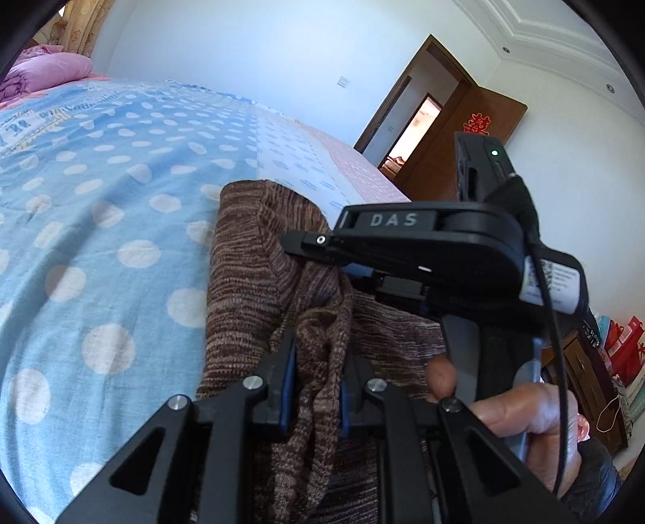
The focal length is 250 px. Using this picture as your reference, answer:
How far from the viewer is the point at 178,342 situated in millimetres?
111

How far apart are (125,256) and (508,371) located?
8.81 inches

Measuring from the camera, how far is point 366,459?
0.334 feet

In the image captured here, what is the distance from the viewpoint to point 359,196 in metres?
0.47

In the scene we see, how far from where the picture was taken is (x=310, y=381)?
0.302 ft

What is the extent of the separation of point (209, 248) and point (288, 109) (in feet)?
6.82

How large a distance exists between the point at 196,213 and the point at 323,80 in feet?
6.98

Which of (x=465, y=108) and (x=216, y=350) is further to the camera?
(x=465, y=108)

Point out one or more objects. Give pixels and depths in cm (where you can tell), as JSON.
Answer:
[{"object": "blue polka-dot cover", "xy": [93, 202]}, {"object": "wooden cabinet", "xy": [589, 387]}, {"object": "open brown door", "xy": [437, 152], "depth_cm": 217.3}]

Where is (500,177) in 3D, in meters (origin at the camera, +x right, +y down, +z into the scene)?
(0.093, -0.049, 0.091)

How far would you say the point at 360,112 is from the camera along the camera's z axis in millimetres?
1877

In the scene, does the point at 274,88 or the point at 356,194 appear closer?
the point at 356,194

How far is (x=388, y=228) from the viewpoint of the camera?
0.277 ft

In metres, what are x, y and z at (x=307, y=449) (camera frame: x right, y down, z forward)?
(-0.003, 0.068, 0.080)

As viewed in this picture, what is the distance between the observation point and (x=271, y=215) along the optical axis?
18.2 cm

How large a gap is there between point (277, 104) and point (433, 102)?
3261 mm

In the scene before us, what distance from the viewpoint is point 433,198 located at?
2.20 m

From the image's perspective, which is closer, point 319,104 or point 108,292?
point 108,292
